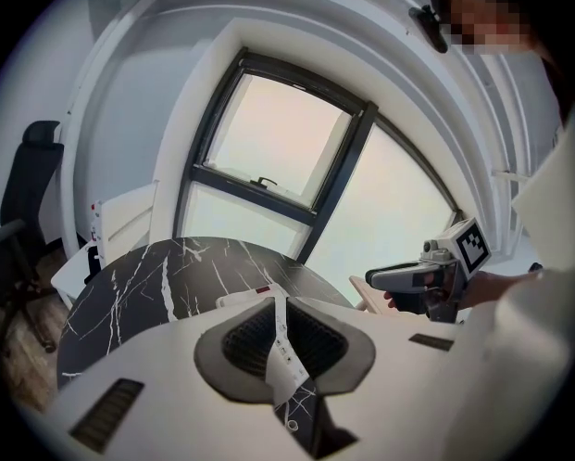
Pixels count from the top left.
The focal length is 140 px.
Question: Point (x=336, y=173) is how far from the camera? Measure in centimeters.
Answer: It's about 80.3 cm away.

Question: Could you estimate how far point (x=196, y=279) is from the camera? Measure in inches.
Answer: The camera is 12.4 in from point (x=196, y=279).

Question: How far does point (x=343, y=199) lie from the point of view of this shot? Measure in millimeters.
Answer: The camera is 948 mm from point (x=343, y=199).

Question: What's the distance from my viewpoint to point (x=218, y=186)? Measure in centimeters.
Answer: 79.9 cm or so.

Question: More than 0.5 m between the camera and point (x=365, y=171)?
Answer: yes

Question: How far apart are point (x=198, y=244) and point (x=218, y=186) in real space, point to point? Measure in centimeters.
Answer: Around 49.1 cm, point to point.

